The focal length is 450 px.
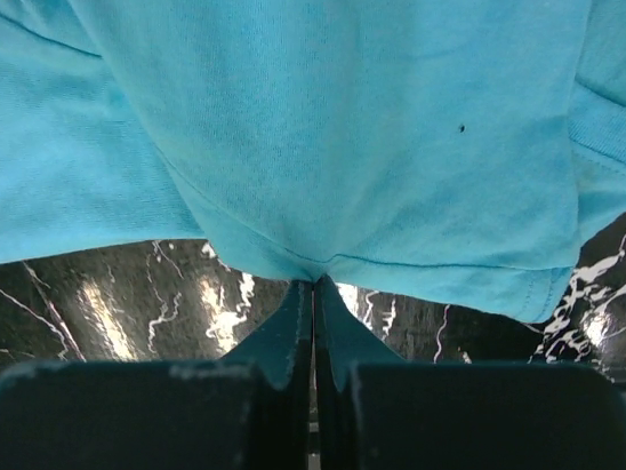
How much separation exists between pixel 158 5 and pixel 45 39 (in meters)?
0.037

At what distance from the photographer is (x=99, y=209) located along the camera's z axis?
0.143m

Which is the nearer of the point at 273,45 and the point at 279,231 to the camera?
the point at 273,45

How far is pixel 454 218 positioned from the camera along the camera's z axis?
0.470 feet

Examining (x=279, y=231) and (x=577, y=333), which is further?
(x=577, y=333)

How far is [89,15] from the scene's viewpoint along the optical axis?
114mm

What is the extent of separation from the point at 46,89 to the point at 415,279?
128 mm

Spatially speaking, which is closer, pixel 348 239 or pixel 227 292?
pixel 348 239

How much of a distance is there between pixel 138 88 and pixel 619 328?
237mm

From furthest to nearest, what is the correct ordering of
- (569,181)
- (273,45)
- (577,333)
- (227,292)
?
(577,333) → (227,292) → (569,181) → (273,45)

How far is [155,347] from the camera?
0.213m

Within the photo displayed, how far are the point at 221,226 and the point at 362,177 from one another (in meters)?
0.047

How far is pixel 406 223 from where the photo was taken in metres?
0.144

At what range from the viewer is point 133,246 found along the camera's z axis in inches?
6.99

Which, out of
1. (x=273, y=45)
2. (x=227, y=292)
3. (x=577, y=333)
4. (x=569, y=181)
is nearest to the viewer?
(x=273, y=45)

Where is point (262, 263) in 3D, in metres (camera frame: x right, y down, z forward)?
(-0.016, 0.009, 0.144)

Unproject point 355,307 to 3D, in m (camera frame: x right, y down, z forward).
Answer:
(0.019, 0.032, 0.201)

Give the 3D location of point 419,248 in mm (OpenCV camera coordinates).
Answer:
(35, 4, 146)

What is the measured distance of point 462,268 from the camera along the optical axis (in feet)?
0.494

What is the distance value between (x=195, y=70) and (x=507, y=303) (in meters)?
0.126

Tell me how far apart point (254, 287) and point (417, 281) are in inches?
2.90

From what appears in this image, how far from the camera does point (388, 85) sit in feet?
0.417

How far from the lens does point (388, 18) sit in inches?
4.66
